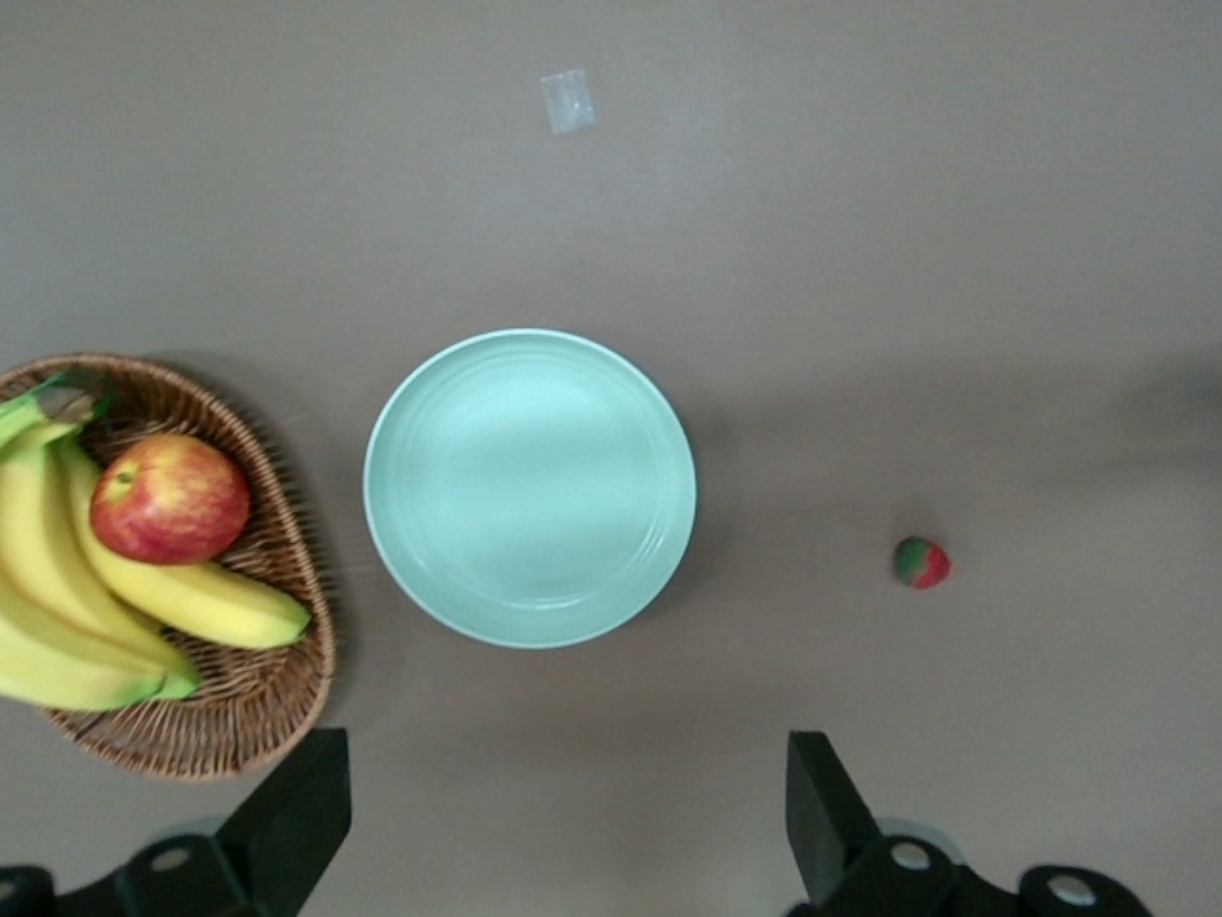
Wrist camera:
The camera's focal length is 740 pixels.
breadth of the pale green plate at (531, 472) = 19.8 centimetres
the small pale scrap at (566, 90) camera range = 41.1 centimetres
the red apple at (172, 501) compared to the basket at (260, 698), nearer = the red apple
